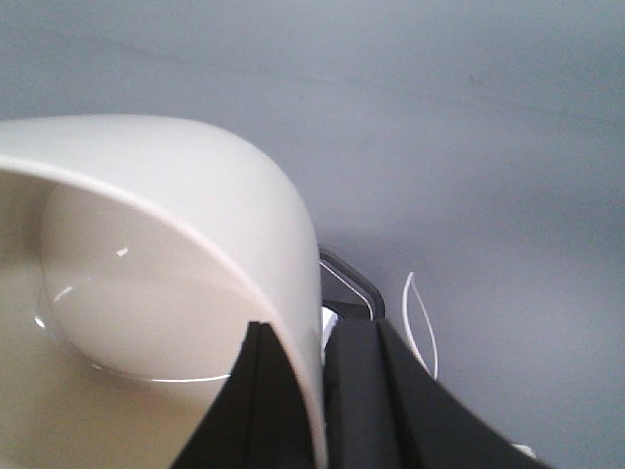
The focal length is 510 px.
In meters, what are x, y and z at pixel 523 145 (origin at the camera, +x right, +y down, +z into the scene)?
(0.433, -0.184, 1.050)

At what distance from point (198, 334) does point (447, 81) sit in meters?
0.957

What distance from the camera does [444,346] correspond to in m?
1.114

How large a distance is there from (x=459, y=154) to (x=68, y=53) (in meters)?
0.871

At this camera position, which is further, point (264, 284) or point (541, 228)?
point (541, 228)

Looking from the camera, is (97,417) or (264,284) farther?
(97,417)

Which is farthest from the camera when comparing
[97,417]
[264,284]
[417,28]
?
[417,28]

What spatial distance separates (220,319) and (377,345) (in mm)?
94

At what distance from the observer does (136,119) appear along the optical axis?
144mm

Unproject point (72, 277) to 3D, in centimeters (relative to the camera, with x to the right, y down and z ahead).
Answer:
(-9.2, 1.7, 19.9)

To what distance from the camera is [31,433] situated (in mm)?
181

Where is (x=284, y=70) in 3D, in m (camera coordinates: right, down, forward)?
(-0.059, -0.342, 1.060)

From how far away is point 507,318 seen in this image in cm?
105.9

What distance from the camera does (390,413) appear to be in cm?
9.3

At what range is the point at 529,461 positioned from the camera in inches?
3.18

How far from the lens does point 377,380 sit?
100mm

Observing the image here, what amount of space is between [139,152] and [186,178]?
13mm

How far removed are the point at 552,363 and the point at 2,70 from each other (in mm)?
1344

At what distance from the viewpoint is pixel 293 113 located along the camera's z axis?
1064 millimetres

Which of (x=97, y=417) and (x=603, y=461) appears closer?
(x=97, y=417)

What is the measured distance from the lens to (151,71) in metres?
1.102

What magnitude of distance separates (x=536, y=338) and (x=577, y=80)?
0.523m

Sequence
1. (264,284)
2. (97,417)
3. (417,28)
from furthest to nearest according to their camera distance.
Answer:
(417,28) > (97,417) > (264,284)
